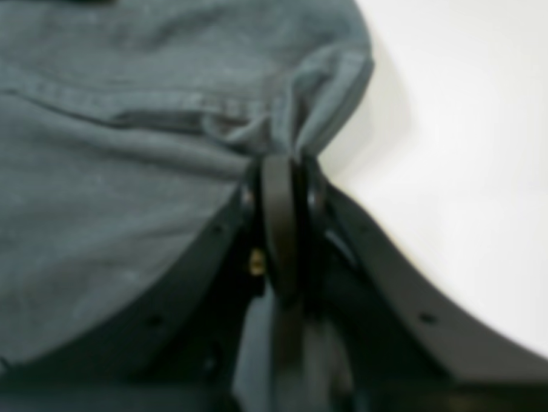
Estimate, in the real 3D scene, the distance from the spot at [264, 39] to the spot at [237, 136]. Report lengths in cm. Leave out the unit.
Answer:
3.9
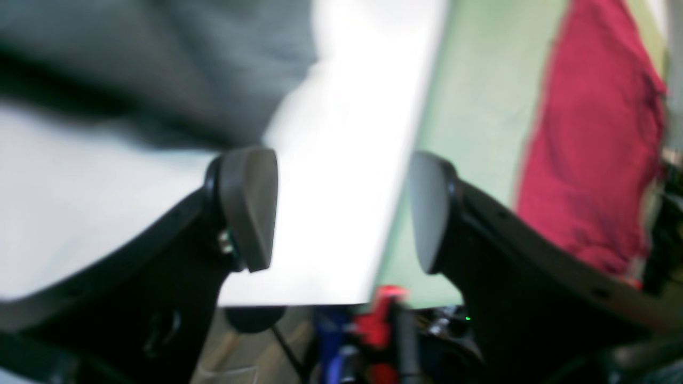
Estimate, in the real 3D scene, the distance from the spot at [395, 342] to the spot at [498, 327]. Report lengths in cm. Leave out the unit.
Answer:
20.7
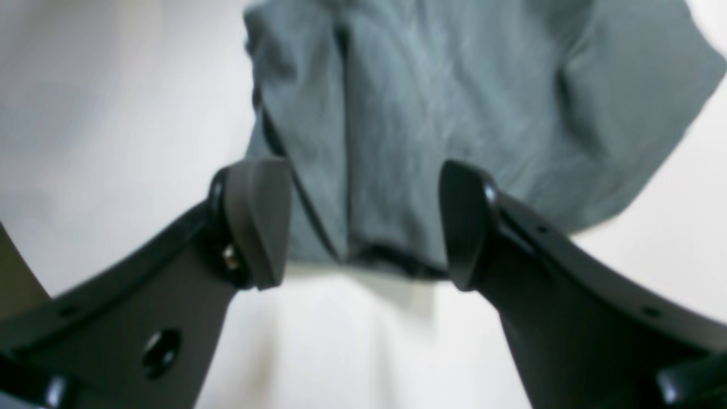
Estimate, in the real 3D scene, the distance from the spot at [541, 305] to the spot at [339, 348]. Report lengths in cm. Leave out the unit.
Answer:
15.7
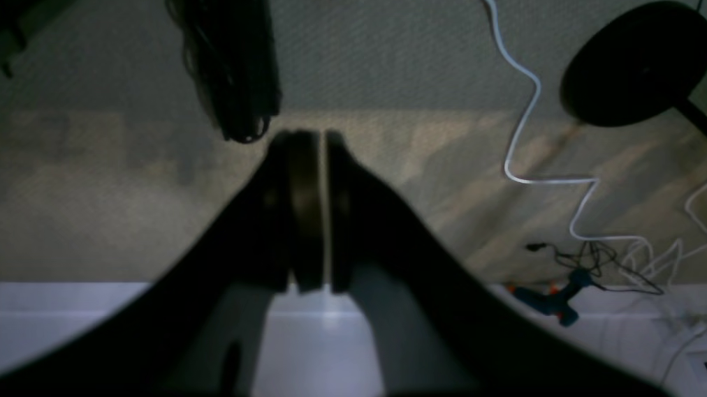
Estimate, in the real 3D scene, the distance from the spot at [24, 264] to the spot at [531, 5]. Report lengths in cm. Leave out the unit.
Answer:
133.3
